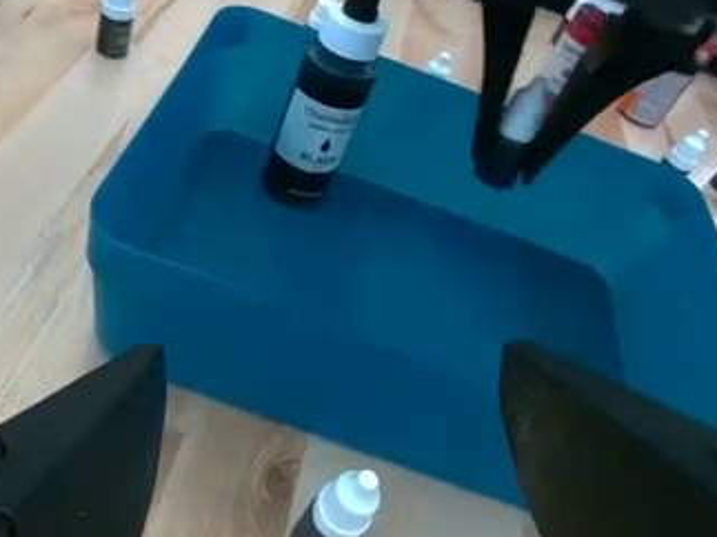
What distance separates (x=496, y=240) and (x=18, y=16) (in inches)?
12.00

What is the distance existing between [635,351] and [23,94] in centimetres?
33.6

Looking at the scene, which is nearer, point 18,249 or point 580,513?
point 580,513

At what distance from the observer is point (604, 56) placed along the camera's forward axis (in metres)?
0.278

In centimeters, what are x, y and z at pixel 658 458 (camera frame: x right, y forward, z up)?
(2.8, 7.3, -1.8)

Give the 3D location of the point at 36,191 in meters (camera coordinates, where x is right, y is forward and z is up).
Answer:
(-0.146, 0.310, 0.035)

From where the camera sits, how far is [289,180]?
0.357 meters

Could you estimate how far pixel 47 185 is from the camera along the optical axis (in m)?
0.316

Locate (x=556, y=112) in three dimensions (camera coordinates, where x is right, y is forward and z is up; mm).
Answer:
(78, 298, 63)

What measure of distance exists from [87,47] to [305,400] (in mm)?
264

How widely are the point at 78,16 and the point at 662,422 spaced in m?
0.432

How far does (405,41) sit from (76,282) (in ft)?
1.158

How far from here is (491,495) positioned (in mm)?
288

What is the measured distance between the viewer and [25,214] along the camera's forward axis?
0.983 ft

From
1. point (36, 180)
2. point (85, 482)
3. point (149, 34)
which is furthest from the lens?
point (149, 34)

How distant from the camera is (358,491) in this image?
8.69 inches

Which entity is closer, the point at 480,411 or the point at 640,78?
the point at 480,411

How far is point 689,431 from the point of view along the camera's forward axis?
0.259 ft

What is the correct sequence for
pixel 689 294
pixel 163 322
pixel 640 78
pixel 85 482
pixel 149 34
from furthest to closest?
1. pixel 149 34
2. pixel 689 294
3. pixel 640 78
4. pixel 163 322
5. pixel 85 482

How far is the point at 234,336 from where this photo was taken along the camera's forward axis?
24.1 centimetres

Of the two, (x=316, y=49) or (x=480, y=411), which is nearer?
(x=480, y=411)

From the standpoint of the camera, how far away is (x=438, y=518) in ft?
0.902

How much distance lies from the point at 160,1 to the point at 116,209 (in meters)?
0.268
